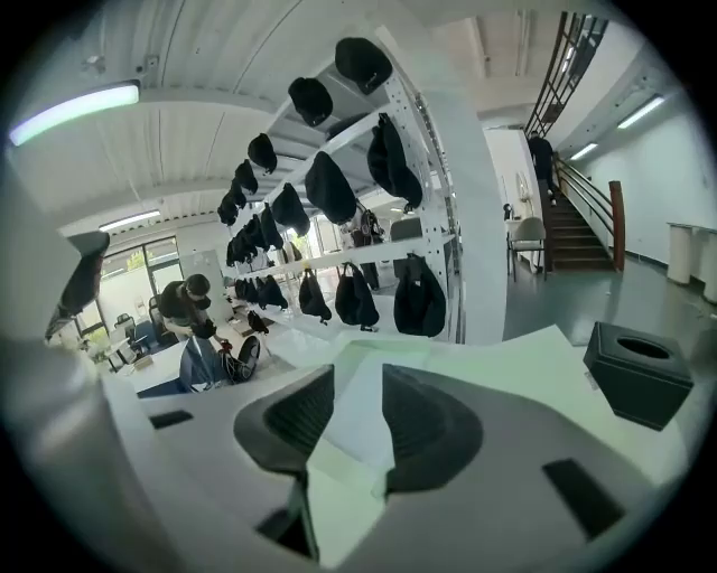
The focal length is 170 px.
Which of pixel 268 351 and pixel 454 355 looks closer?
pixel 454 355

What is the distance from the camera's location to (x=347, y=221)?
1.917 ft

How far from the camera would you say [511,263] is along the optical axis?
1.81 metres

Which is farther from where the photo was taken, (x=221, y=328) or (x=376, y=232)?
(x=221, y=328)

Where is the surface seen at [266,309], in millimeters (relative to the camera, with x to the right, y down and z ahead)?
(-748, 216, 1269)

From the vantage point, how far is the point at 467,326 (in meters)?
0.85

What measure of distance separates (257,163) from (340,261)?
29.26 inches

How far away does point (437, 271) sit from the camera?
0.45 metres

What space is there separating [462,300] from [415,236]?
0.48 m

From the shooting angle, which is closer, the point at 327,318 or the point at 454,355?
the point at 454,355

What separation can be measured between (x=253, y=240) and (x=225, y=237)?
12.498ft

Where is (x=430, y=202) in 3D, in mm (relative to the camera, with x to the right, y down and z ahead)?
(191, -212, 395)

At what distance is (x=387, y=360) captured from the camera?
14.64 inches

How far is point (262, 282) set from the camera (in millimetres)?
1231

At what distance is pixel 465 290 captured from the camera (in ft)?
2.63

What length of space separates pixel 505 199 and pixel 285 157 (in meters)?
4.21

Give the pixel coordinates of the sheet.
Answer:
(361, 420)

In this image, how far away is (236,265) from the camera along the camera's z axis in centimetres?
157.7
